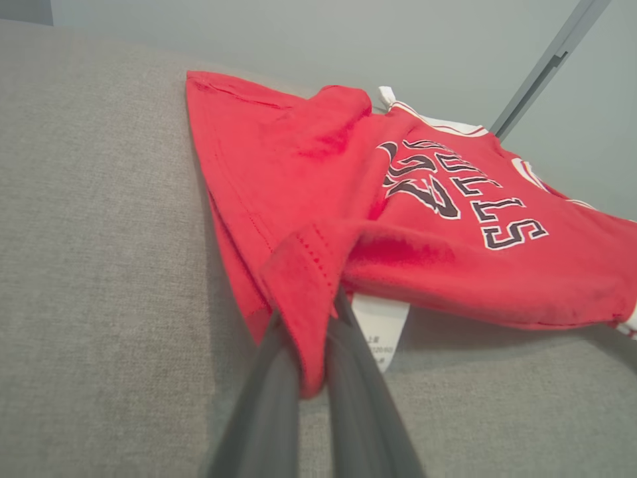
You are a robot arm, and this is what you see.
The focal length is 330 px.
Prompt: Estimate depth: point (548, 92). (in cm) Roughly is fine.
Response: It's about 72 centimetres away.

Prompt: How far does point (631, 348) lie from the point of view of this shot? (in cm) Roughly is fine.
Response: 24 centimetres or so.

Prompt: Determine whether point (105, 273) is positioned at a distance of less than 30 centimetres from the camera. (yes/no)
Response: Yes.

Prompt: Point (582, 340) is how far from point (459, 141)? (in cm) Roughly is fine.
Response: The distance is about 23 centimetres.

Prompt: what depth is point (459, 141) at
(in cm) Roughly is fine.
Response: Around 37 centimetres.

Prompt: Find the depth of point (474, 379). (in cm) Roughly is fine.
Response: Close to 18 centimetres.

